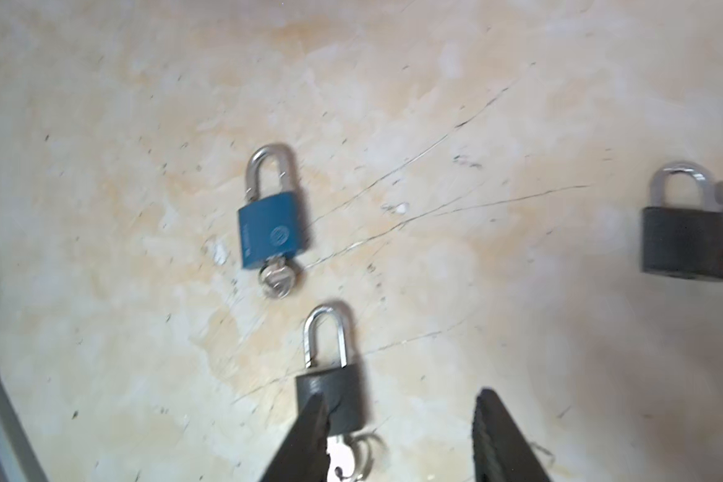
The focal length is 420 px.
Along the camera's left-right direction, which way would the keyed dark padlock seen at (682, 249) have to move to get farther from the keyed blue padlock seen at (270, 216): left or right? right
Which side of the keyed dark padlock seen at (682, 249) needs a block so the black padlock seen at (332, 381) can't slide sideways into it, left or right, from the camera's view? left
If you swept your eyes down from the top edge of the picture, which of the keyed blue padlock seen at (270, 216) or the black padlock seen at (332, 381) would you come to first? the keyed blue padlock
